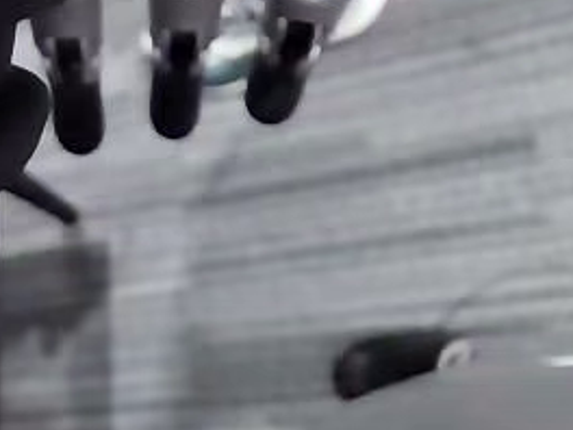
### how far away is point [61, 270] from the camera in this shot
688mm

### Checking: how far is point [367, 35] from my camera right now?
676mm

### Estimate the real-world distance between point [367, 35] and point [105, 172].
312mm

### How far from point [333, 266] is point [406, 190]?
100mm

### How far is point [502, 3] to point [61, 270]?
520mm

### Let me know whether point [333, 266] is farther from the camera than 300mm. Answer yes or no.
yes

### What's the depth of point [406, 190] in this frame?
639mm

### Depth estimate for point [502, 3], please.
658mm

